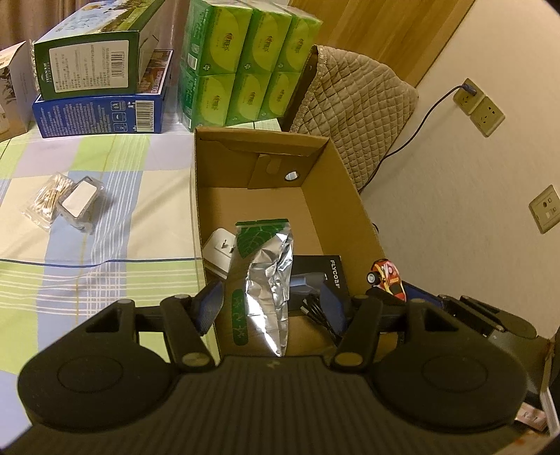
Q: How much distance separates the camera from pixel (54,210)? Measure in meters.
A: roughly 0.310 meters
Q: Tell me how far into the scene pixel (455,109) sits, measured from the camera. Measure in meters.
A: roughly 0.581 meters
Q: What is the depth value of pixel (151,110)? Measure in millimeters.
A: roughly 413 millimeters
